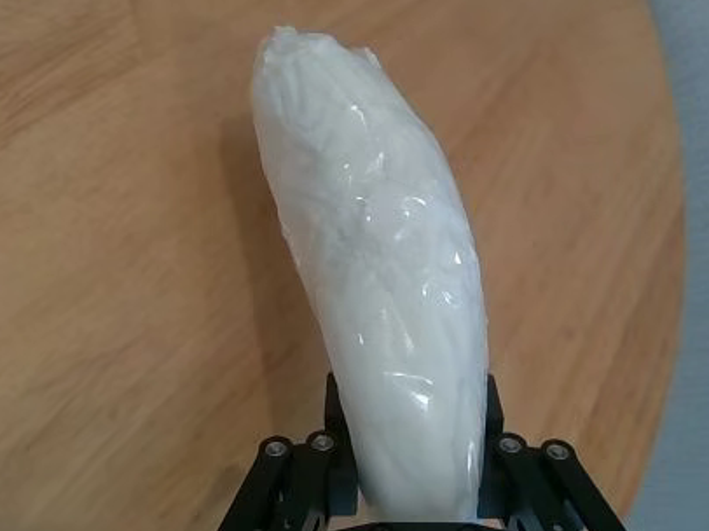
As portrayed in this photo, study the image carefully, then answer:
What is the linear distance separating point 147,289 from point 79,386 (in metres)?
0.030

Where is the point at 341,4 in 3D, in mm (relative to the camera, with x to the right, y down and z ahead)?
(-5, -98, 251)

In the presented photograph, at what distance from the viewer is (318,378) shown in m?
0.207

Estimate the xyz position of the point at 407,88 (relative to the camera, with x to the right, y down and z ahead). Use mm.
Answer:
(20, -68, 260)

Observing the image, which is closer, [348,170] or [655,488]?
[348,170]

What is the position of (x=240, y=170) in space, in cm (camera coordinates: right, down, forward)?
(-3.5, -2.9, 20.9)

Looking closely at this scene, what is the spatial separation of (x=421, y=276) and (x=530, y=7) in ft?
0.752

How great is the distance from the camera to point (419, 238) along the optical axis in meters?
0.147

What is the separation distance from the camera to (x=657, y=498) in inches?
22.48

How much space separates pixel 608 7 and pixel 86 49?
0.953 ft

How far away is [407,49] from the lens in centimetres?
26.5

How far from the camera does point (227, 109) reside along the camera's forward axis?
211 mm

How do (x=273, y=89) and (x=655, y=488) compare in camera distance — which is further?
(x=655, y=488)

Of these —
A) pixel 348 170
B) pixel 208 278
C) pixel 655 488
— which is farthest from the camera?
pixel 655 488

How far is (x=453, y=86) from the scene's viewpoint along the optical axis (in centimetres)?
27.5

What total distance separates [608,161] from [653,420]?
11.9 cm

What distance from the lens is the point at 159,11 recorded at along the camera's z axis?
206 mm

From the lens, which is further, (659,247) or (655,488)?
(655,488)

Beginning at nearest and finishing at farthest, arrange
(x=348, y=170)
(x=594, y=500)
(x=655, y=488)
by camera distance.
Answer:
1. (x=594, y=500)
2. (x=348, y=170)
3. (x=655, y=488)

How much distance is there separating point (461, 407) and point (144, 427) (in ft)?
0.267

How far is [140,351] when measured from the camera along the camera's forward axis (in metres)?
0.179

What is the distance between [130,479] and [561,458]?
0.330ft

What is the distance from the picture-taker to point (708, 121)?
0.421 metres
